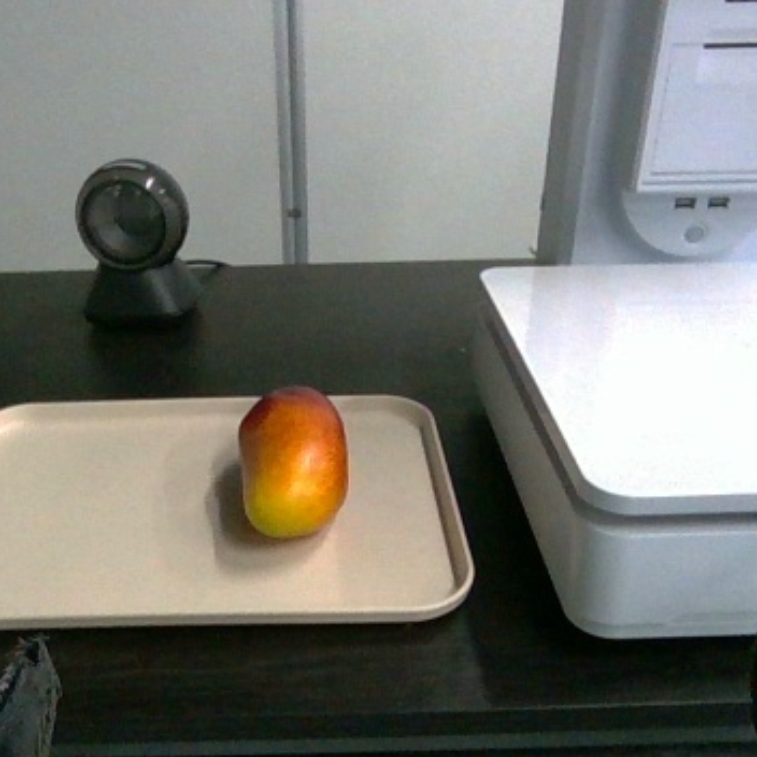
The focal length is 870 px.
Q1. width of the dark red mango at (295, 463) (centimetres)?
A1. 6 cm.

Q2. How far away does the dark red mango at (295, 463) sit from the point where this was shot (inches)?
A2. 18 in.

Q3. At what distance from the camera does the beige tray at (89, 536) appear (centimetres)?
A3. 48 cm.

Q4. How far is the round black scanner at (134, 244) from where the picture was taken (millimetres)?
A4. 720 mm.

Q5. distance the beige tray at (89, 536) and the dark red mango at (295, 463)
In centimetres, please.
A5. 13 cm.

